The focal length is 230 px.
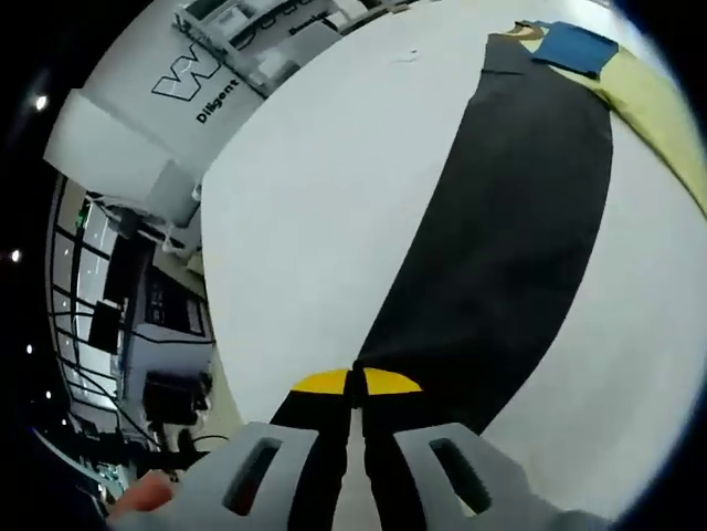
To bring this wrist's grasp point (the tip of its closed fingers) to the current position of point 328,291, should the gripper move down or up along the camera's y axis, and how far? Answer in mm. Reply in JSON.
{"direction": "up", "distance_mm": 32}

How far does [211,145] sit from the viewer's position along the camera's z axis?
1737 millimetres

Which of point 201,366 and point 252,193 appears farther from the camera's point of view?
point 201,366

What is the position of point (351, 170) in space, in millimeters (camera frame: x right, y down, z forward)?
(-6, -87, 205)

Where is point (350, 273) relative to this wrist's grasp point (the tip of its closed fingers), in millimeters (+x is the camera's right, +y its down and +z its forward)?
(-3, -45, 39)

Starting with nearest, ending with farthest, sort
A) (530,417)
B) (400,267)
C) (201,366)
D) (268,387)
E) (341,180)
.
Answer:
(530,417)
(400,267)
(268,387)
(341,180)
(201,366)

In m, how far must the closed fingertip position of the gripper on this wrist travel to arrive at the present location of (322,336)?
0.040

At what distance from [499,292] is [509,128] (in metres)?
0.124

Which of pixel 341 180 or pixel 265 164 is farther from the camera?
pixel 265 164

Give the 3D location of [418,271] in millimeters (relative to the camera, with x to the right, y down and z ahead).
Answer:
(34, 4, 132)

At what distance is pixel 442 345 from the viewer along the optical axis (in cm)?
11.1

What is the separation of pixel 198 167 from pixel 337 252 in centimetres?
242.0

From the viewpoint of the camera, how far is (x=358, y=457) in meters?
0.110

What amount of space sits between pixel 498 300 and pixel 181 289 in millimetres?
2188

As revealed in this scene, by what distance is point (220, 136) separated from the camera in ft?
5.722

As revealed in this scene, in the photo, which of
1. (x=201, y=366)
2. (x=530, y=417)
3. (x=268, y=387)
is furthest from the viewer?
(x=201, y=366)

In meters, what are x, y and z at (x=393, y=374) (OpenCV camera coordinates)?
(0.016, 0.048, 0.096)

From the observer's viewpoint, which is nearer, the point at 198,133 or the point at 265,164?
the point at 265,164

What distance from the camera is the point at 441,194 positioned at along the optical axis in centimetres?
14.2

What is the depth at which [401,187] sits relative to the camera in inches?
6.56

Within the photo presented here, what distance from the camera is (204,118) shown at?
1544 millimetres

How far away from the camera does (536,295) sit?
9.2 cm

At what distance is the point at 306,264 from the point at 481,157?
0.158 meters

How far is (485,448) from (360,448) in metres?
0.096

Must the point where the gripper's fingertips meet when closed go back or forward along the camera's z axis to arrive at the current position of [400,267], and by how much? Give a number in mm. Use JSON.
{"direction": "forward", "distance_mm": 20}

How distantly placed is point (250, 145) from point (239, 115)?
6.523 ft

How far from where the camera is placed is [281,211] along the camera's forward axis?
24.4 centimetres
